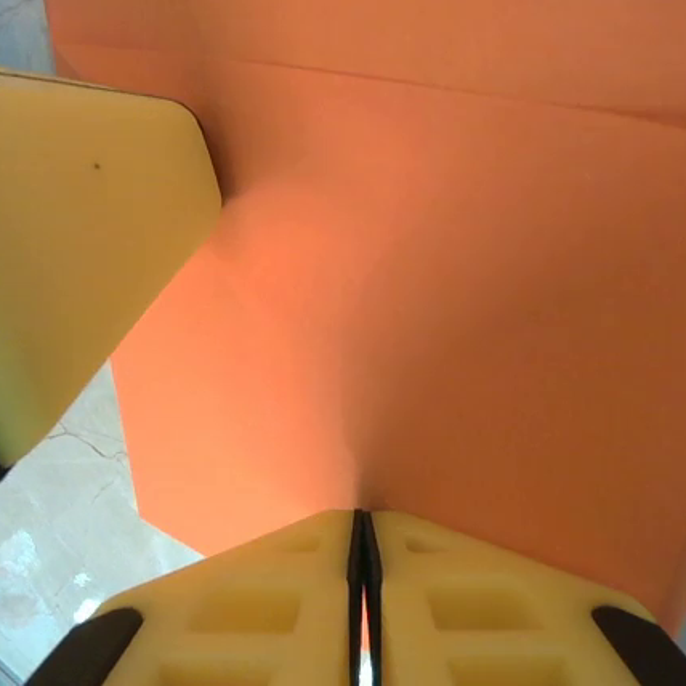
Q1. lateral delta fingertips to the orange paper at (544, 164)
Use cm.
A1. Right by 1.6 cm.

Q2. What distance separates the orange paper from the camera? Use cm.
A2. 5.8 cm.

